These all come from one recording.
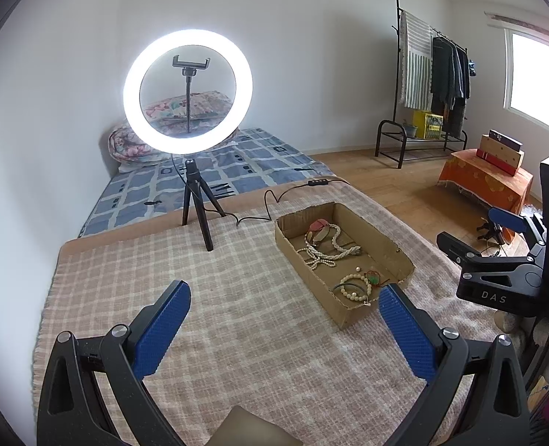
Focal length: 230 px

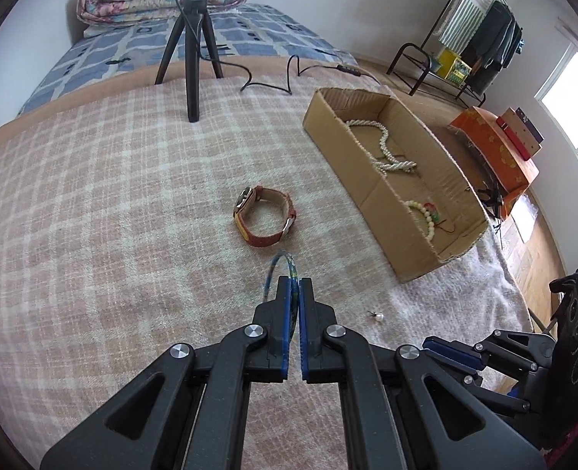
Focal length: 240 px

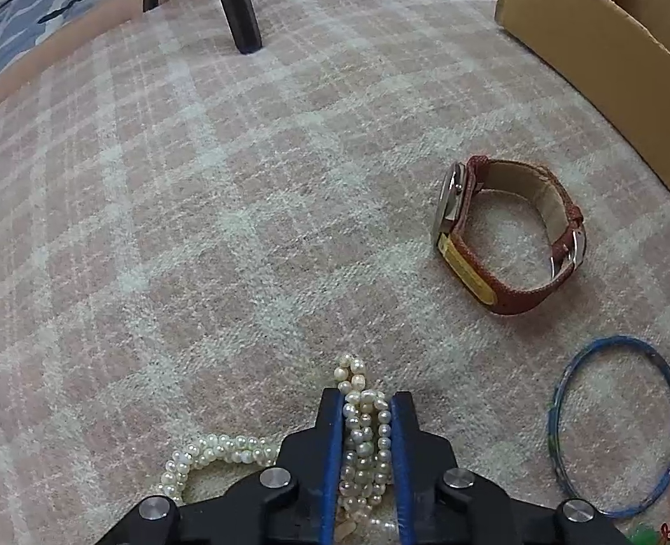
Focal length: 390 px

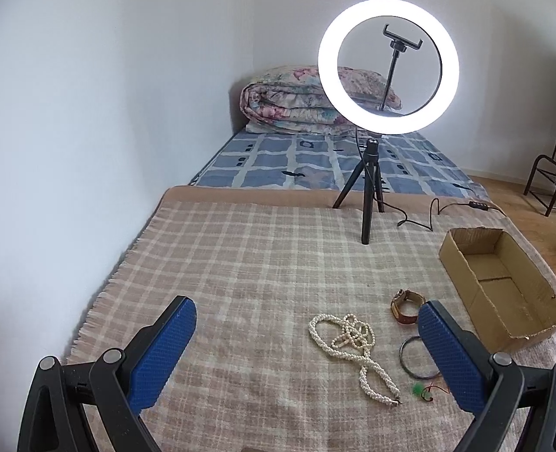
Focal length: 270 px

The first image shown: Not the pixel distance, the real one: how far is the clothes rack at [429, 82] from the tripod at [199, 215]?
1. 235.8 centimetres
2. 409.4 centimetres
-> 1
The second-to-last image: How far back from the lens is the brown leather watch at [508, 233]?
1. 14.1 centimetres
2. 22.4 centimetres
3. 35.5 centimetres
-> 1
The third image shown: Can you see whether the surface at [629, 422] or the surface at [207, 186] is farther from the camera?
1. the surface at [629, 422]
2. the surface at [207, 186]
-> 2
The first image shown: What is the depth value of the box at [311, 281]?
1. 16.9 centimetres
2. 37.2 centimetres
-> 2
